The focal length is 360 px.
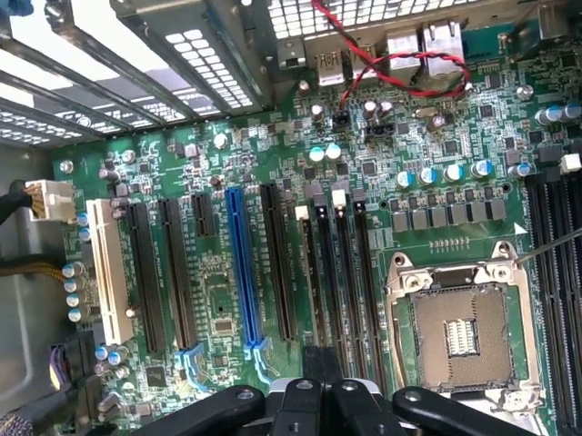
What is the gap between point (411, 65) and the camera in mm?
172

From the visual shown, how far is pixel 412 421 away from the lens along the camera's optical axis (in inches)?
3.64

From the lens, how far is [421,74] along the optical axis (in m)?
0.18

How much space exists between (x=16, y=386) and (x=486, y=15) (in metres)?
0.31

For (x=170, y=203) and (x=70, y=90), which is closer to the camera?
(x=70, y=90)

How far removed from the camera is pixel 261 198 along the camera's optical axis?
0.20 m

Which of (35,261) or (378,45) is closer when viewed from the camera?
(378,45)

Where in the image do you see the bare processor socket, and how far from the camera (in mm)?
[459, 331], 199 mm

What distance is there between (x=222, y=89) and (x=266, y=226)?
0.08 metres

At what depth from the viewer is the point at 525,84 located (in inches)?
7.58

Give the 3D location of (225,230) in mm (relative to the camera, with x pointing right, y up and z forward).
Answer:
(-38, -5, 214)

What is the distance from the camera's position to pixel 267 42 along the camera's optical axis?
0.558 feet

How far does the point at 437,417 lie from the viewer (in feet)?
0.29

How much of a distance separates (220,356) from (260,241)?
0.07 meters

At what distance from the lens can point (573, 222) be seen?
0.19 meters

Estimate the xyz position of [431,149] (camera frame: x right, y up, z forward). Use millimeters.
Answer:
(79, 41, 199)

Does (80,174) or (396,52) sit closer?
(396,52)

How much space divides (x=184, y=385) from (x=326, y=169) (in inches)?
6.20
